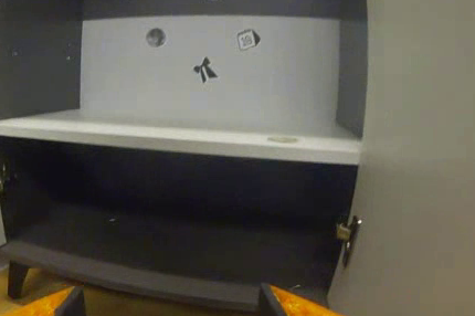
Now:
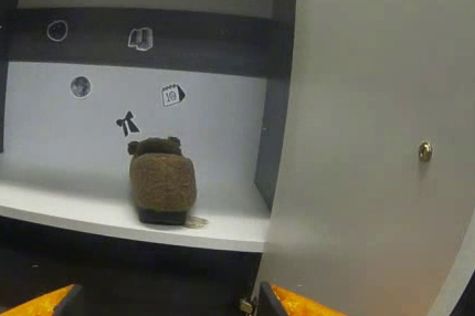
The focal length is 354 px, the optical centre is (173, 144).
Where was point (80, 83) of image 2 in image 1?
[155, 34]
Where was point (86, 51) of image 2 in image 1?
[158, 5]
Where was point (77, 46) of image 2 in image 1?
[150, 1]
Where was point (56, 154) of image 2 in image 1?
[136, 106]
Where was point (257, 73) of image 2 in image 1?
[329, 15]
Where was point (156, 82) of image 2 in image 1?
[230, 28]
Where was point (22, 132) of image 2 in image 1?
[100, 83]
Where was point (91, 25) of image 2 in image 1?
out of view
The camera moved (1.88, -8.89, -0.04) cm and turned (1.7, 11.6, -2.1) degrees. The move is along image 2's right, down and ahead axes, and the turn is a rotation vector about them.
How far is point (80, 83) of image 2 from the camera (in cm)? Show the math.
In image 1: (155, 34)
Lens distortion: too large to triangulate
Estimated depth ~ 61.8 cm
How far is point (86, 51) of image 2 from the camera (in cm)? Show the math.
In image 1: (158, 5)
Lens distortion: too large to triangulate
Estimated depth ~ 60.7 cm
